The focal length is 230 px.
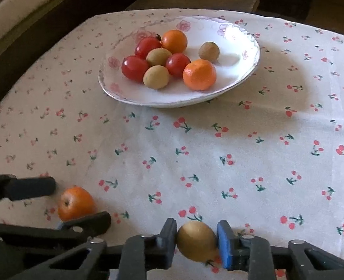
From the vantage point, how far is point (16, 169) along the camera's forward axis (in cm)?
23.2

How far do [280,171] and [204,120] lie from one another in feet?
0.283

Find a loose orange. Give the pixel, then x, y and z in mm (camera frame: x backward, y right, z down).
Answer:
[75, 203], at (-170, -79, 49)

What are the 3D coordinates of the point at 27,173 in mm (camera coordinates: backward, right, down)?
(-225, -168, 33)

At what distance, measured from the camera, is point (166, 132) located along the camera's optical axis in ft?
0.728

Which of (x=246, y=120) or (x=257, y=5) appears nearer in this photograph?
(x=246, y=120)

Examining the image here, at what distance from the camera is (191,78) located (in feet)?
0.731

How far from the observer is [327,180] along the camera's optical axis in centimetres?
16.3

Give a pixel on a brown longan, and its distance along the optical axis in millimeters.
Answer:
(196,245), 119 millimeters

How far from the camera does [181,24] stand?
0.300 metres

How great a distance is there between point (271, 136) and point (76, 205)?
18.2 centimetres

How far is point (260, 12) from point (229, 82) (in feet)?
2.798

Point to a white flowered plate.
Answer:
(243, 72)

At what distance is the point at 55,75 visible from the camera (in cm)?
32.6

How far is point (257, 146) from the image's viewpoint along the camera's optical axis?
0.195 metres

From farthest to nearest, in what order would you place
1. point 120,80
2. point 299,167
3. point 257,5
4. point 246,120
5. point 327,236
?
1. point 257,5
2. point 120,80
3. point 246,120
4. point 299,167
5. point 327,236

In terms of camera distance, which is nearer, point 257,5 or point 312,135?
point 312,135

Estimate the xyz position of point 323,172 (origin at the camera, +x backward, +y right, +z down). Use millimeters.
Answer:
(-168, 132, 25)

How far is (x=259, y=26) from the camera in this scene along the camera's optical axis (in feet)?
1.026

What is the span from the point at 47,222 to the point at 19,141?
13.3 cm
